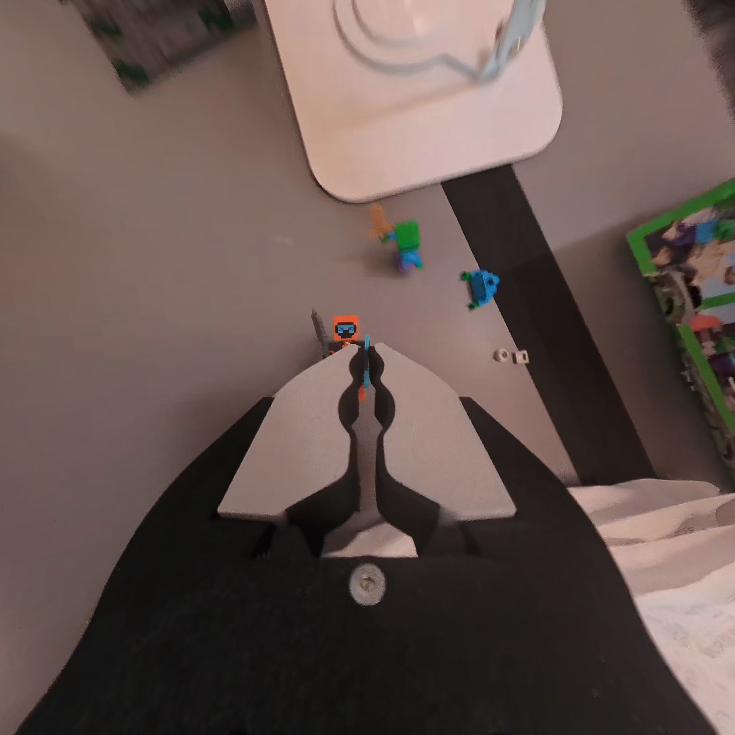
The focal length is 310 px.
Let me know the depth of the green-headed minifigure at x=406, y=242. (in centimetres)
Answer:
The depth is 16.3 cm.
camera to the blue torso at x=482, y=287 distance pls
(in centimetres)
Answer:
It's about 19.3 cm away.
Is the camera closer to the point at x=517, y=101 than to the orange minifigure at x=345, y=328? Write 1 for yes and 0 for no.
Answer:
0
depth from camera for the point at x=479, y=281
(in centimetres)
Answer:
Somewhere near 19.4 cm.
